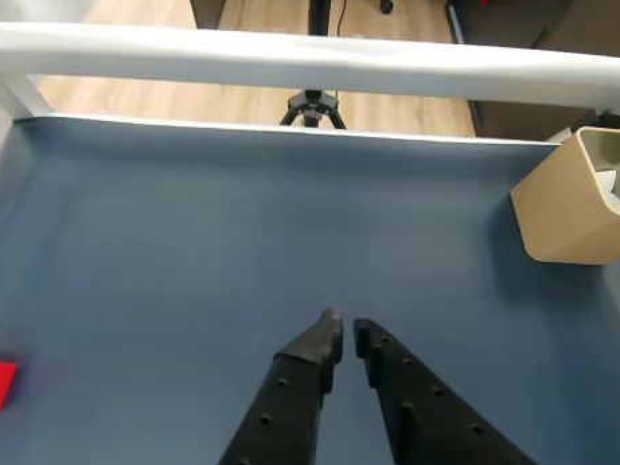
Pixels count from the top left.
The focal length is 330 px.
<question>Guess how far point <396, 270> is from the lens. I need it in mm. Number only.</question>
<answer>261</answer>
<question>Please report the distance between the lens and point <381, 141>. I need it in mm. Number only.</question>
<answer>309</answer>
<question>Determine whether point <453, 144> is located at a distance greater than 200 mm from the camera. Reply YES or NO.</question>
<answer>YES.</answer>
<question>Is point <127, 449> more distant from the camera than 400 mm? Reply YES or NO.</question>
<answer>NO.</answer>
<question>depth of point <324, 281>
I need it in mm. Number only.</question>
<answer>255</answer>
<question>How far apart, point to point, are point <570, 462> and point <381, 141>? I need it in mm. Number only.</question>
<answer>267</answer>
